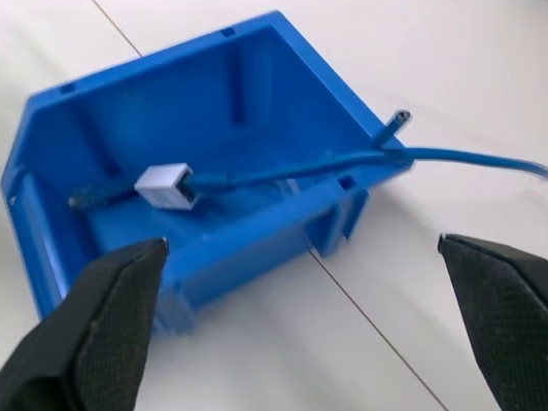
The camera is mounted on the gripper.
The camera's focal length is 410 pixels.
**Question:** Along the viewing direction, how far away is the white coupler located at 165,186?
**Answer:** Approx. 9.1 inches.

**Question:** Given 4 inches, is the spot at pixel 132,367 nearer the camera than that? Return a boolean.
**Answer:** True

**Question:** how far is it the white coupler located at 165,186 to the spot at pixel 111,351
**Answer:** Approx. 6.9 inches.

